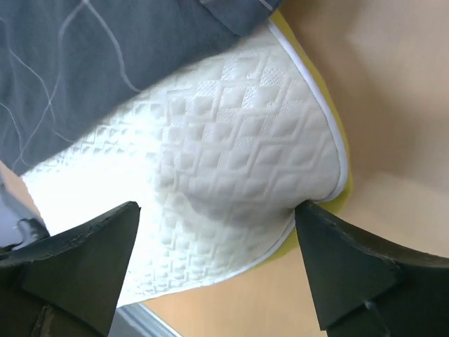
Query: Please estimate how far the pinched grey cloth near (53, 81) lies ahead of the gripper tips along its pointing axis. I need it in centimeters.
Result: 7.3
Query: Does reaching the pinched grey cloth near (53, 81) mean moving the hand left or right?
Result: left
